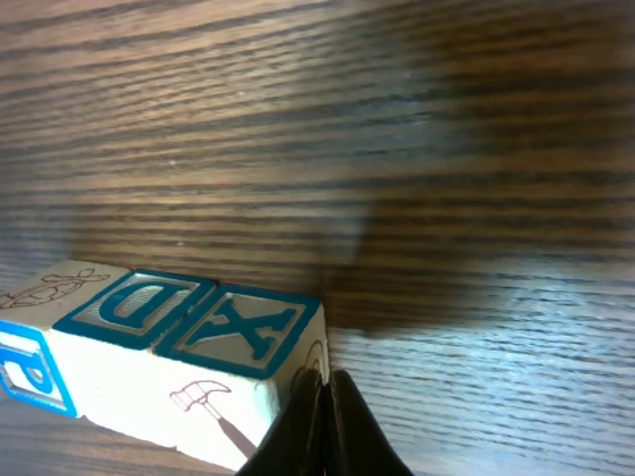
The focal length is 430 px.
the hammer block at <171, 355> fingertip range	3.3 cm
